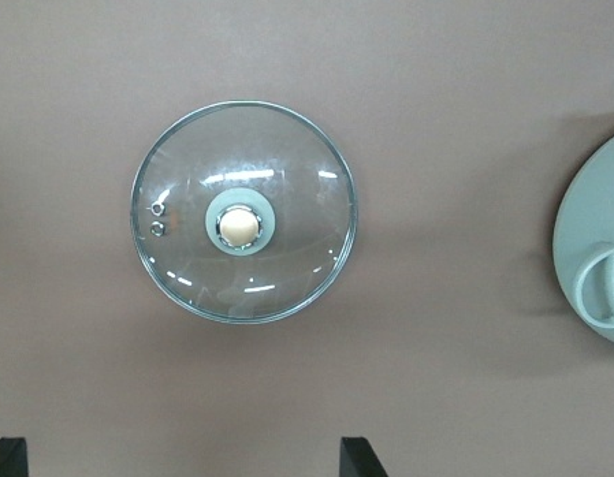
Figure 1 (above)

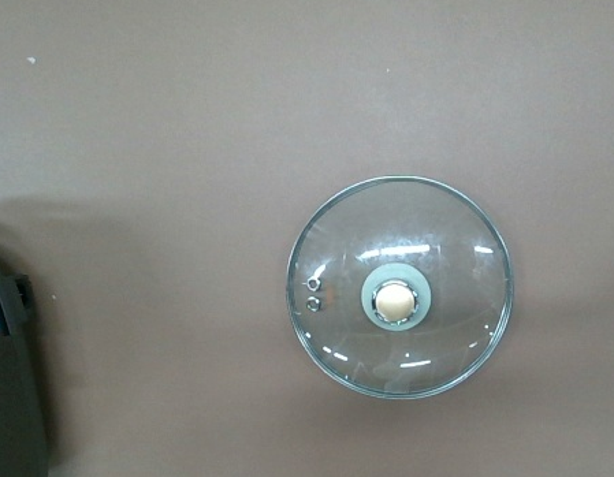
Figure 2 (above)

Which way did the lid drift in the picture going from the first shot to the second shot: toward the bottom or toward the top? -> toward the bottom
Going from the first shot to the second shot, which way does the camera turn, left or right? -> left
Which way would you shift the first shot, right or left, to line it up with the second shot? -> right
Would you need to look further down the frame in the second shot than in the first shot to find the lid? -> yes
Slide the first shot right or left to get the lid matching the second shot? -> right
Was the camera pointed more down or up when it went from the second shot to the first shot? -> down
